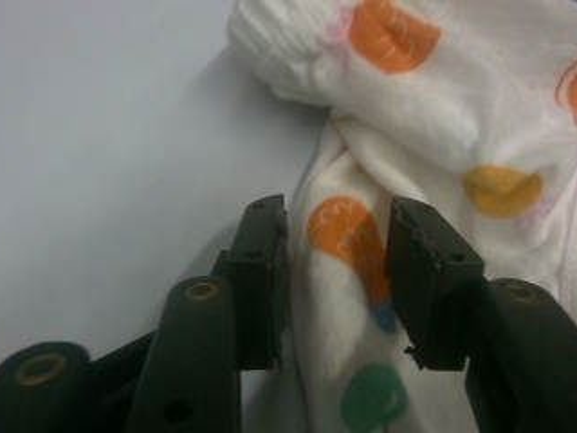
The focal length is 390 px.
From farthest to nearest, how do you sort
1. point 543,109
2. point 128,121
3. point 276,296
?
point 128,121
point 543,109
point 276,296

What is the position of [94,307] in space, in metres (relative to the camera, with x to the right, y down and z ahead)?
(-0.051, 0.024, 0.105)

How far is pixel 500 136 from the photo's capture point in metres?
0.09

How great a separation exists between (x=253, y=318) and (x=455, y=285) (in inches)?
1.47

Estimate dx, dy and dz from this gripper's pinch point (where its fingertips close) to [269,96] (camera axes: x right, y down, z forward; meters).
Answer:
(-0.019, -0.046, 0.011)

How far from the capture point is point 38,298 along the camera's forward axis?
0.347ft

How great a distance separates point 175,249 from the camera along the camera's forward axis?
0.11 metres

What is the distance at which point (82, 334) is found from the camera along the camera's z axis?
10.2 centimetres

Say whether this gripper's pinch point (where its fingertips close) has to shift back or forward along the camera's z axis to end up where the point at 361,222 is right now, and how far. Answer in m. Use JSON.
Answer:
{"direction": "back", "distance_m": 0.018}

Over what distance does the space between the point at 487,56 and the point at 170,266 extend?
0.10 metres

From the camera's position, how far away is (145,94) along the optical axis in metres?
0.12

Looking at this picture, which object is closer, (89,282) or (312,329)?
(312,329)

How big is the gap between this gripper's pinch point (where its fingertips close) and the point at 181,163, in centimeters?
5.1

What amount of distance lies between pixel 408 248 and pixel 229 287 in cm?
3.8

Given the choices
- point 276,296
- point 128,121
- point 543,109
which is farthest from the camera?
point 128,121

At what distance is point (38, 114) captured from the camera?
0.12 metres

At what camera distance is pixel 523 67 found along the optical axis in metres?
0.10

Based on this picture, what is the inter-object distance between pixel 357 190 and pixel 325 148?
1.4 cm

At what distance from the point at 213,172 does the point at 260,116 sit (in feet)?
0.08

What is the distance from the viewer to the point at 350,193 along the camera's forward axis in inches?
3.84

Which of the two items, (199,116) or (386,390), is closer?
(386,390)

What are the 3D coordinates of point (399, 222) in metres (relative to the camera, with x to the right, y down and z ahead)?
(0.024, 0.001, 0.085)

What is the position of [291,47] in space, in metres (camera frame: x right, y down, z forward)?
(0.001, -0.041, 0.096)

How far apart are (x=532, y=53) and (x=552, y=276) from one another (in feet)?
0.20

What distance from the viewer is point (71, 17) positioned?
13.6 centimetres

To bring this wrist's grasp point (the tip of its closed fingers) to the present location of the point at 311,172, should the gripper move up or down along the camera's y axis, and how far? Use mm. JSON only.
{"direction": "up", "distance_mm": 19}
